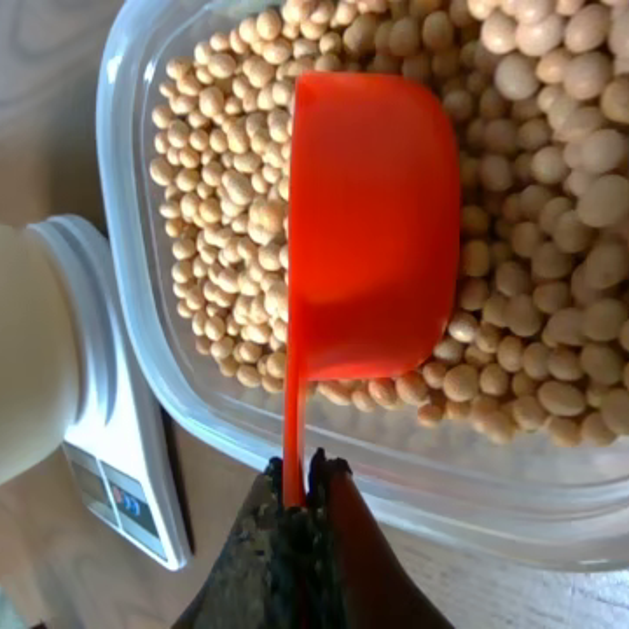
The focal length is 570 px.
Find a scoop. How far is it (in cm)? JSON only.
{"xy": [374, 154], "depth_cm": 9.3}
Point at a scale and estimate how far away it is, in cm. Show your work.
Location: (114, 446)
Edges: (66, 218), (135, 544)
Apparent span = sqrt((135 - 66)^2 + (544 - 218)^2) = 333 px
True span: about 21.7 cm
Distance = focal length * true span / apparent span = 570 * 21.7 / 333 = 37.1 cm
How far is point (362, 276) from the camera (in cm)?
9.2
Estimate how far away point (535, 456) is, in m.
0.097
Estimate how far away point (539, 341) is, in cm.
10.2
